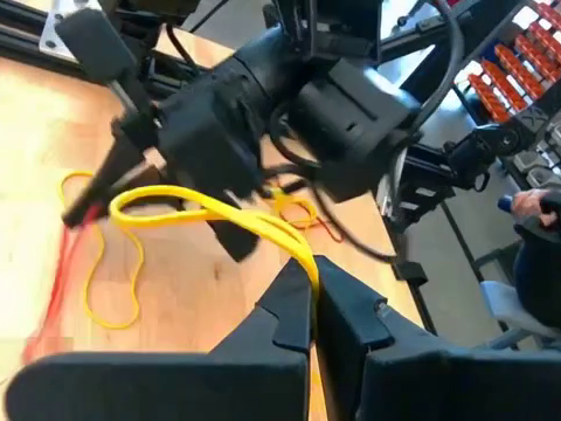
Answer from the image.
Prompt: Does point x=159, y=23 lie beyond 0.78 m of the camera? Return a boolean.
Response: false

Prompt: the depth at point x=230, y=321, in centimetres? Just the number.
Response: 32.9

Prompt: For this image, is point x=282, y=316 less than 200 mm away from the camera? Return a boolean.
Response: true

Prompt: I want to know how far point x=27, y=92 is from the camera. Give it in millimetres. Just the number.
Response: 359

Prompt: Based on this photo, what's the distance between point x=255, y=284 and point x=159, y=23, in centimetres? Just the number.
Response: 28.6

